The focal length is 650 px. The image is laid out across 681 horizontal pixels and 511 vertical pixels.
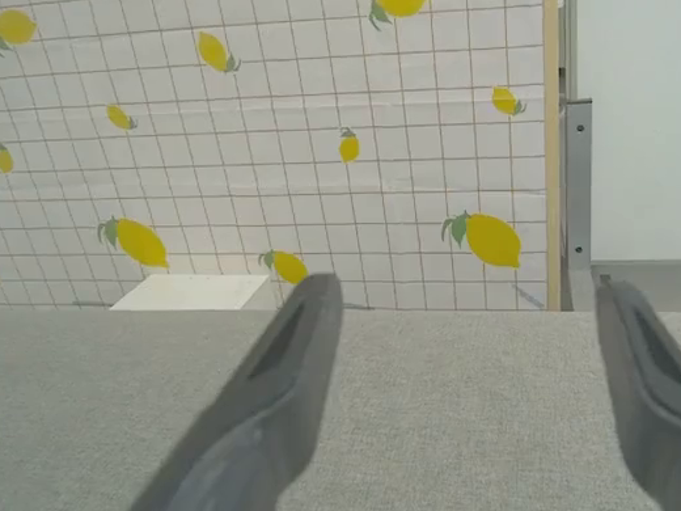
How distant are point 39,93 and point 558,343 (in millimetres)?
956

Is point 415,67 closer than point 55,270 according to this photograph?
Yes

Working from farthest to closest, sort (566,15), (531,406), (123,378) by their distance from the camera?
(566,15) > (123,378) > (531,406)

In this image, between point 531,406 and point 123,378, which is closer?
point 531,406

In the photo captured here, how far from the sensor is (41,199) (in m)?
1.178

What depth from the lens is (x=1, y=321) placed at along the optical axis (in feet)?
1.949

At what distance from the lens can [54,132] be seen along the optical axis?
110.7 centimetres

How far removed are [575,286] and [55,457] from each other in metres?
0.833

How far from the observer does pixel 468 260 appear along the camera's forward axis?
0.989 metres

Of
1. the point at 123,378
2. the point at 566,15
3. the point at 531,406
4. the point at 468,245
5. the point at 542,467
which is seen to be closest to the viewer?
the point at 542,467

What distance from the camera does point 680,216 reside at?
102.1 cm

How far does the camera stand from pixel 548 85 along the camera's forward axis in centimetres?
84.1

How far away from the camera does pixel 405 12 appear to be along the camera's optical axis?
86.0 cm

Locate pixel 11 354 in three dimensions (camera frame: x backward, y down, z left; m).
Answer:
(-0.518, 0.072, 0.239)

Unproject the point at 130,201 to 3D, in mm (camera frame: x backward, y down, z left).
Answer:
(-1125, -90, 339)

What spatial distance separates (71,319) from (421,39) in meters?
0.561

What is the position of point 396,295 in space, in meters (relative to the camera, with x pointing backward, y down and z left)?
(-1.056, 0.065, -0.093)

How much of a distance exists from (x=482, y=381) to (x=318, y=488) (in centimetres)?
12.0

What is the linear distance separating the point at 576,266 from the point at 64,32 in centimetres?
88.8

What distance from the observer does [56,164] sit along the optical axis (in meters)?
1.135

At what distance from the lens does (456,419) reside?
35.9 centimetres

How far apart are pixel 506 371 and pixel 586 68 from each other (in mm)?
735

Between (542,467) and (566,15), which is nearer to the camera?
(542,467)
